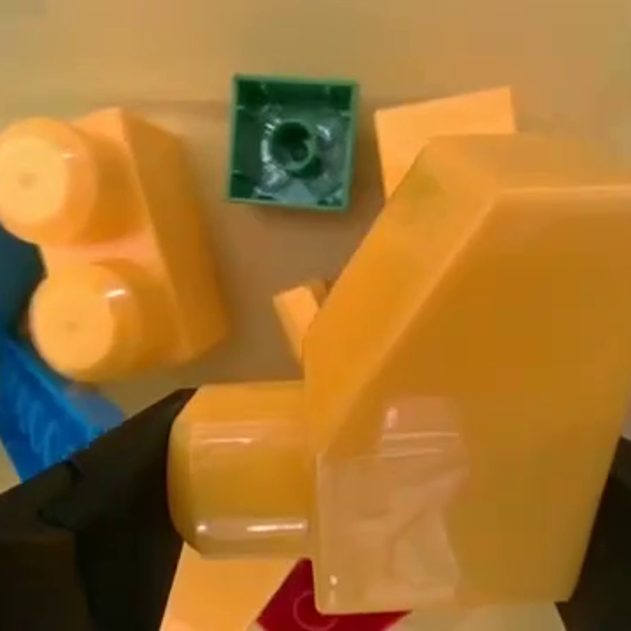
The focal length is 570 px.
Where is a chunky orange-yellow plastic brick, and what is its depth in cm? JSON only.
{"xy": [92, 186], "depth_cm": 12.1}
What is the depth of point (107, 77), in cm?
17.2
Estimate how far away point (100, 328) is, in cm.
12.1
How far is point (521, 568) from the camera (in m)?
0.075
